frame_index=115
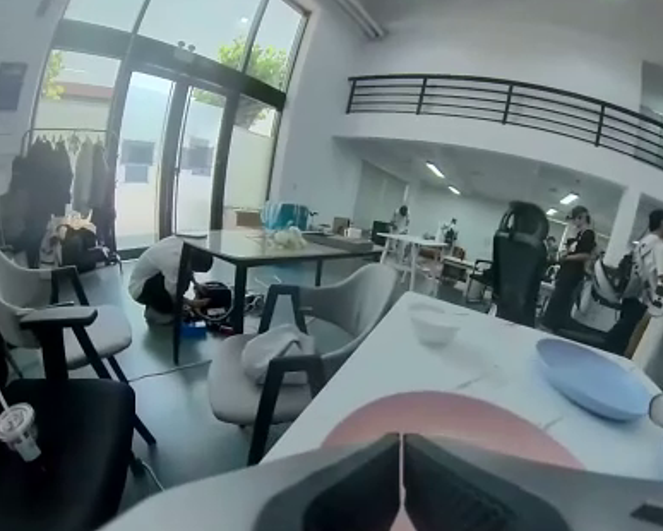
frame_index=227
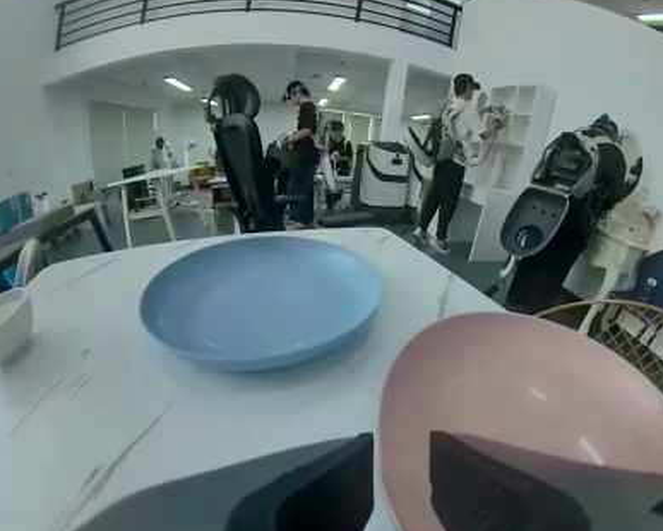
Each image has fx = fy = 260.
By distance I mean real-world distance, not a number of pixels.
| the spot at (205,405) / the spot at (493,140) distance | 3.24 meters |
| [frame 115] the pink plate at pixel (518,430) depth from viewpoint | 0.18 meters |
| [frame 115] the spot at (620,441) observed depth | 0.16 meters |
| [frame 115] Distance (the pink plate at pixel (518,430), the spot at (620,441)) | 0.21 meters |
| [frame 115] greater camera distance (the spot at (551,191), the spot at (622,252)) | the spot at (551,191) |
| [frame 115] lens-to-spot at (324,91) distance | 4.66 meters |
